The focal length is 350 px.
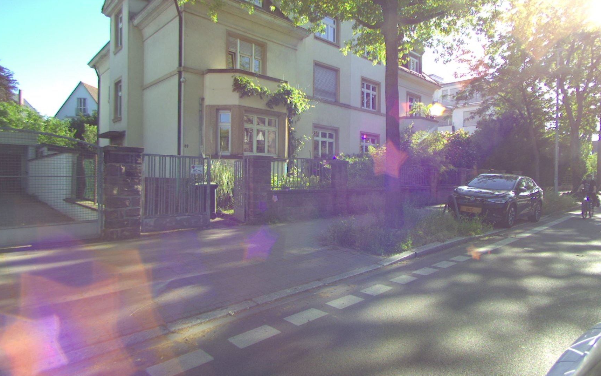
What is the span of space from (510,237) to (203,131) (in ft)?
33.4

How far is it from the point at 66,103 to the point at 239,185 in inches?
2204

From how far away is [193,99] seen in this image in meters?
13.2

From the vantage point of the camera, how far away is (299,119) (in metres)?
17.1

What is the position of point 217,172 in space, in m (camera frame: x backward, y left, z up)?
(-12.17, 2.91, 0.53)

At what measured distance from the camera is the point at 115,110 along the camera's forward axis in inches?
676

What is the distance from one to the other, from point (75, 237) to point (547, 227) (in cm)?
1229

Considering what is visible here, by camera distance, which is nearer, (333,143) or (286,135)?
(286,135)

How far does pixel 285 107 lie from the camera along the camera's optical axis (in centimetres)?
1478

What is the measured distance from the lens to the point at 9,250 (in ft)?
19.4

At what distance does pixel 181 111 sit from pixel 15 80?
132 feet

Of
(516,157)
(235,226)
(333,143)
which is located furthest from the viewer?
(516,157)

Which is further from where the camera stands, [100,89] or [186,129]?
[100,89]

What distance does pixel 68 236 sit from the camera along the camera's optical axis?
6575 millimetres

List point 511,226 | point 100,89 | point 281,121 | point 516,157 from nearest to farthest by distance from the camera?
point 511,226
point 281,121
point 100,89
point 516,157

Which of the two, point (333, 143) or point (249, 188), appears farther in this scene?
point (333, 143)

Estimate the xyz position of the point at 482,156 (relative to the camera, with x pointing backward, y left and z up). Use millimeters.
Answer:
(-27494, -14422, 2399)

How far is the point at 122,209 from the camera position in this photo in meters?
6.99

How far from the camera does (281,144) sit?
1475cm

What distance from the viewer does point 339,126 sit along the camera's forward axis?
1910 cm

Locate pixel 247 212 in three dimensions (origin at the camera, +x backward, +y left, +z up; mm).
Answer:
(-9361, 1432, -632)

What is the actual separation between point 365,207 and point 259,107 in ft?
18.5

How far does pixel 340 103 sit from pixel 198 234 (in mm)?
13392
